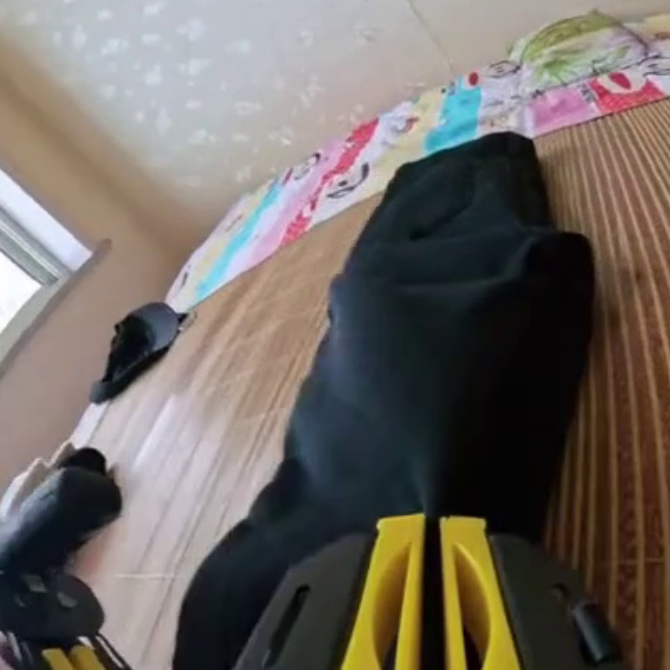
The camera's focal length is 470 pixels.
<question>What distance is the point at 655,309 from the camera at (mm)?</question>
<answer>274 millimeters.</answer>
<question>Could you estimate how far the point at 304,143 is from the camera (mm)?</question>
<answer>1596 millimeters.</answer>
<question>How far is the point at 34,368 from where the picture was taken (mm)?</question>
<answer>1506 millimeters.</answer>
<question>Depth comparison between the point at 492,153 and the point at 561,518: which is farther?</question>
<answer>The point at 492,153.</answer>
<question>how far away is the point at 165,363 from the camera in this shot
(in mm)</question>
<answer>938 millimeters.</answer>
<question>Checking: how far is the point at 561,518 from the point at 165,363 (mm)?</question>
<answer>863 millimeters.</answer>
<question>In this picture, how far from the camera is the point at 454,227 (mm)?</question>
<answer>470 millimeters.</answer>
